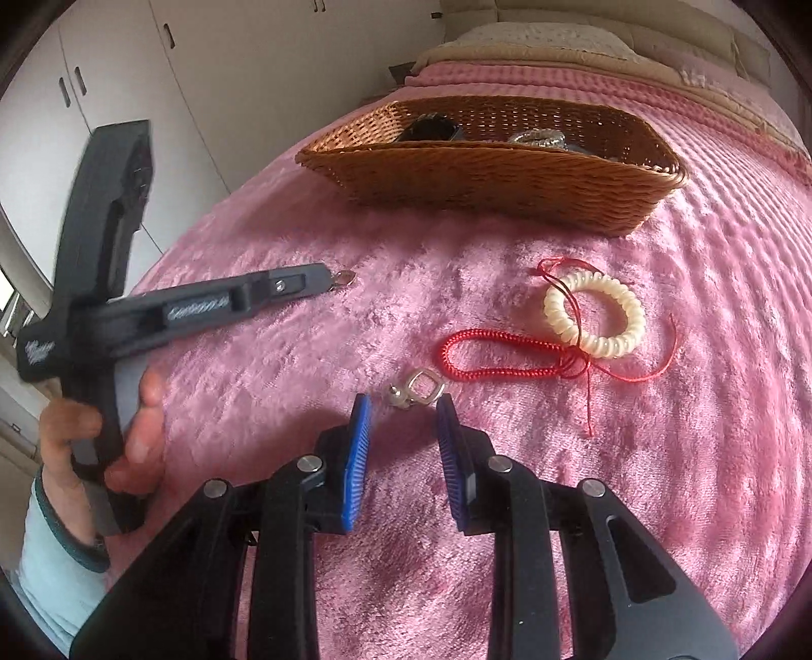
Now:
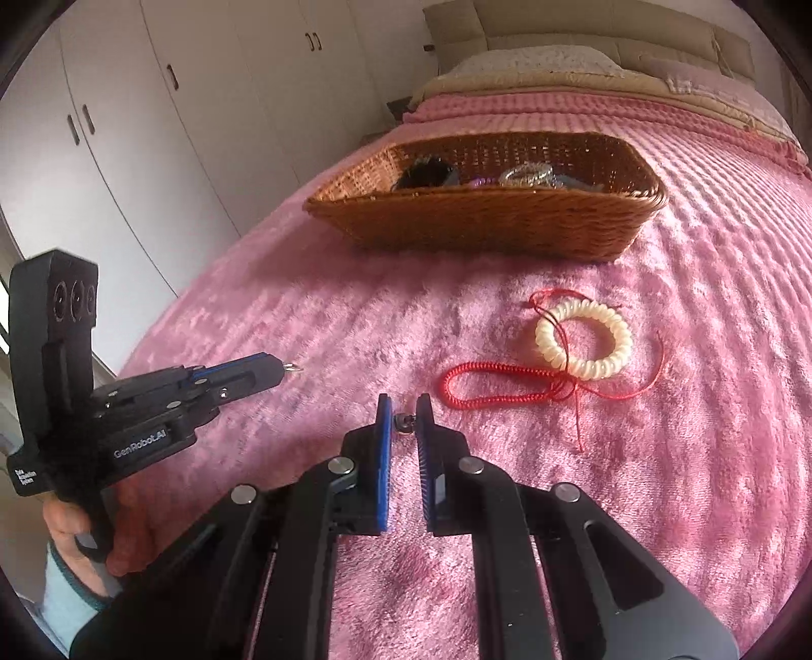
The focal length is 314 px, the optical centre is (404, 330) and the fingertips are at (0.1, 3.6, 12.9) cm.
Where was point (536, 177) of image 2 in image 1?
[547, 143]
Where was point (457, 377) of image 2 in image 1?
[457, 344]
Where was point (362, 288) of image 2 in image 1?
[355, 244]
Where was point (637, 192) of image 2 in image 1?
[658, 167]
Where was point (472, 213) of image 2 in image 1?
[478, 170]
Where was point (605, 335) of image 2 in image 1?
[617, 312]
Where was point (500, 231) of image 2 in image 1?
[507, 192]
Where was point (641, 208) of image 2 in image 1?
[661, 184]
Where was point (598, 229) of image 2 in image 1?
[613, 200]
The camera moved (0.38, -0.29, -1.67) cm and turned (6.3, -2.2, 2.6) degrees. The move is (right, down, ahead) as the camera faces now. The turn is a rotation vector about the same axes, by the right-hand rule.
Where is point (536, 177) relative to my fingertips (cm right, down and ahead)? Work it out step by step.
Same point in image 1: (547, 143)
Lens distortion: too large to triangulate
Estimated depth ≈ 22.1 cm
Right of the camera ≈ 10.9 cm
Down from the camera ≈ -12.6 cm
From the fingertips = (right, down, depth) - fingertips = (10.9, -12.6, 22.1) - (0.1, 3.6, 12.9) = (10.8, -16.2, 9.2) cm
Between the fingers? no
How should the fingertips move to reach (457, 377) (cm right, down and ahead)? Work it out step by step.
Same point in image 1: (457, 344)
Lens distortion: small
With the camera's turn undone = (457, 344) rotated by (-6.3, 2.2, -2.6) degrees = (472, 376)
Disparity in x = 472 - 457 = 15 px
Pixels from centre = 472 - 404 = 68 px
Depth = (focal length × move right - pixels from centre × move ahead) / disparity = (314 × 0.38 - 68 × (-1.67)) / 15 = (119.32 - (-113.56)) / 15 = 232.88 / 15 = 15.5 cm
Right of the camera = (x - centre x) × depth / focal length = (457 - 404) × 15.5 / 314 = 2.6 cm
Down from the camera = (y - centre y) × depth / focal length = (377 - 330) × 15.5 / 314 = 2.3 cm
From the fingertips = (right, down, depth) - fingertips = (2.6, 2.3, 15.5) - (0.1, 3.6, 12.9) = (2.5, -1.3, 2.6) cm
Between the fingers? no
